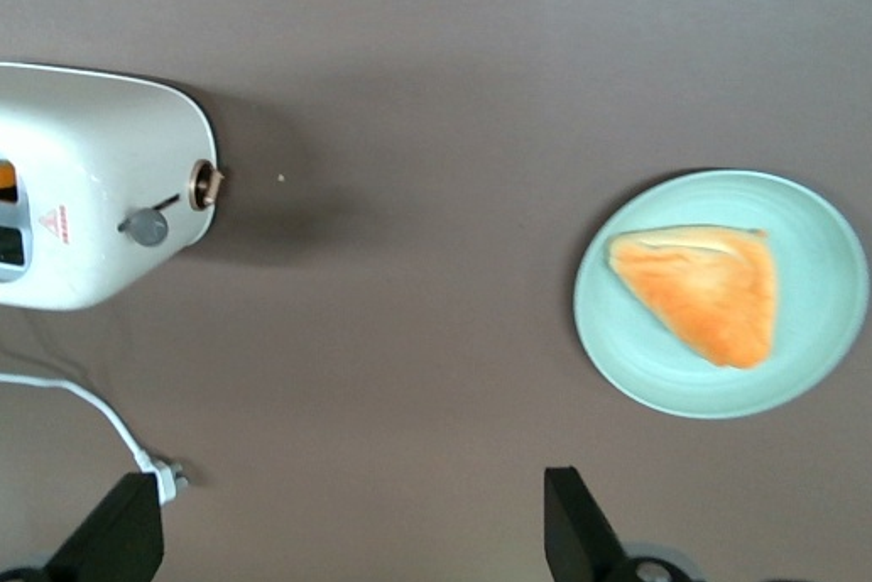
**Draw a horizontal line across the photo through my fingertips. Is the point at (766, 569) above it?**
No.

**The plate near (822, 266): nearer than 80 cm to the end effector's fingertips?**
Yes.

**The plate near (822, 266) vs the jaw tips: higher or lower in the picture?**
Higher.

